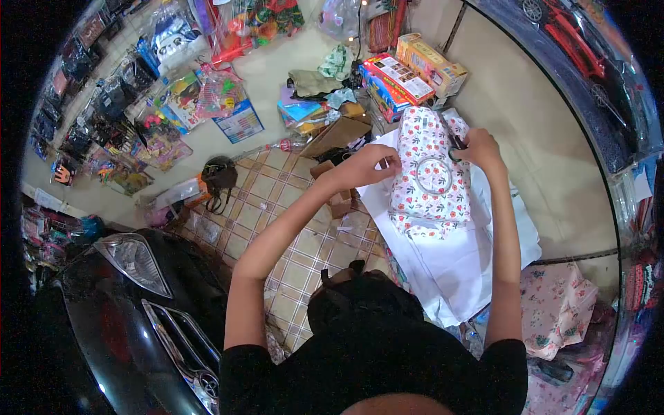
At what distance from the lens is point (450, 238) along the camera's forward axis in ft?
1.497

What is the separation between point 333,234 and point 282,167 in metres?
0.641

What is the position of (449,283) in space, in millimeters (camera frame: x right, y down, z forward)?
(238, 180, 424)

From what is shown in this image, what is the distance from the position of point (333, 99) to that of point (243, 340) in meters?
1.080

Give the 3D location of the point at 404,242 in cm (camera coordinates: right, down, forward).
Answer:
(13.6, 8.6, 47.8)

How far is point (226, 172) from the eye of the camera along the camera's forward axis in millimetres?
1455

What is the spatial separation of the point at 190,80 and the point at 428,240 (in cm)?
114.0

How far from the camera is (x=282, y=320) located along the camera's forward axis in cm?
125.8

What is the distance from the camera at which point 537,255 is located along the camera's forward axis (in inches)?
14.69

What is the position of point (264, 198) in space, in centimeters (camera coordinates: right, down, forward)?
(-60.6, -5.6, 150.2)

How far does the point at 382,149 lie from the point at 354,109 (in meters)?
0.854

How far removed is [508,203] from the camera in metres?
0.283

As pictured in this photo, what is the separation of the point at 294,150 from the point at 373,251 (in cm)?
95.0

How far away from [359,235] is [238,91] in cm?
117.1

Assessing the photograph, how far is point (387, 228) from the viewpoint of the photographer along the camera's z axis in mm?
501

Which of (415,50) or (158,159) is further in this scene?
(158,159)

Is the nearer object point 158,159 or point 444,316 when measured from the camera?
point 444,316

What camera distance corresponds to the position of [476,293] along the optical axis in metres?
0.404

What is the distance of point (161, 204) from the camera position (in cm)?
120.5

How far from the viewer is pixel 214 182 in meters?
1.395
